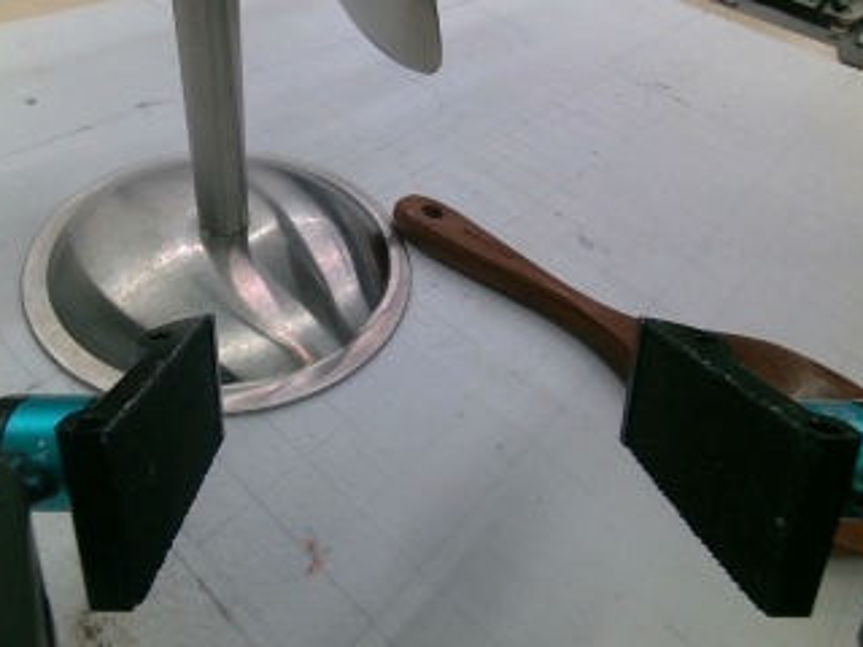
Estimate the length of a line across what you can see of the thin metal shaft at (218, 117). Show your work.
Physical span ≈ 1.7 cm
Edge pixels: (187, 119), (241, 116)
Apparent span = sqrt((241 - 187)^2 + (119 - 116)^2) = 54 px
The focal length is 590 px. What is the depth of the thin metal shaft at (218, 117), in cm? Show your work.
Distance from the camera = focal length * physical span / apparent span = 590 * 1.7 / 54 = 18.6 cm
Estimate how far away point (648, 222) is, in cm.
29.0
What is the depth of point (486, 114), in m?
0.34
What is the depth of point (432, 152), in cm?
30.7
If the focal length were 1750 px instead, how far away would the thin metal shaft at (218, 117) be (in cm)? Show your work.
Distance from the camera = focal length * physical span / apparent span = 1750 * 1.7 / 54 = 55.1 cm
